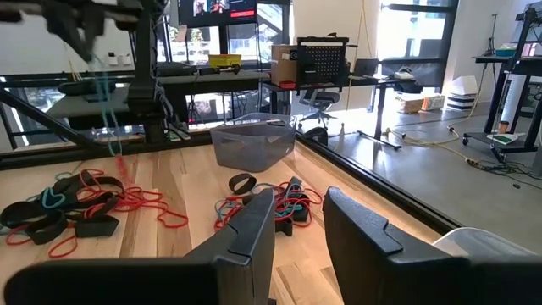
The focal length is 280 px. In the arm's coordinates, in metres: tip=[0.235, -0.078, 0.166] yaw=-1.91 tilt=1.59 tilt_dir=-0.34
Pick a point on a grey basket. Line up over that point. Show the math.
Grey basket: at (252, 140)
Going straight down, the gripper lands: below the picture
Error right in the picture ≈ -0.057 m
Error up in the picture ≈ 0.426 m
Picture right, in the arm's axes = (cos(yaw), sin(yaw)) = (cos(-1.91), sin(-1.91)) = (-0.333, -0.943)
Picture up, in the arm's axes = (-sin(yaw), cos(yaw)) = (0.943, -0.333)
Move = error right * picture right + error up * picture up = -0.057 * (-0.333, -0.943) + 0.426 * (0.943, -0.333) = (0.421, -0.088) m
Target = tip + move = (0.235, -0.078) + (0.421, -0.088) = (0.656, -0.166) m
Length of the move = sqrt(0.421^2 + (-0.088)^2) = 0.430 m
Lined up before moving (within 0.02 m)? 0.430 >= 0.02, so no
